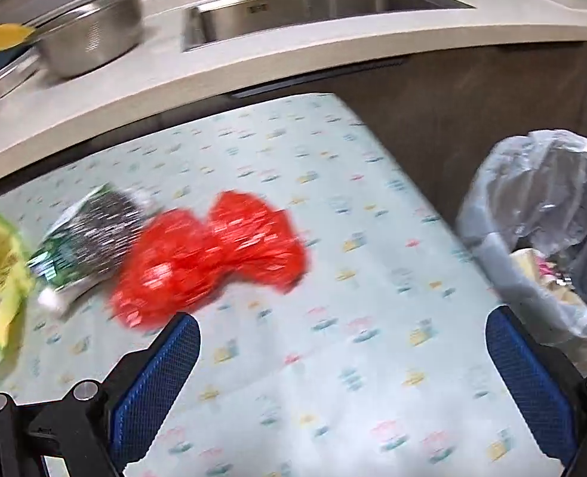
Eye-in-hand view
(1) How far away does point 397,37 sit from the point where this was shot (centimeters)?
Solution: about 48.1 centimeters
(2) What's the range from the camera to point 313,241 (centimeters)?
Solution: about 31.1 centimeters
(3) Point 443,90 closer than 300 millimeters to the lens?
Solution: no
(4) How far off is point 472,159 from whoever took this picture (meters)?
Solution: about 0.744 meters
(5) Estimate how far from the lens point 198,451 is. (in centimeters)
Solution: about 20.7 centimeters
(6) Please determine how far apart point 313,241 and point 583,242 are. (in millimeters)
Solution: about 393 millimeters
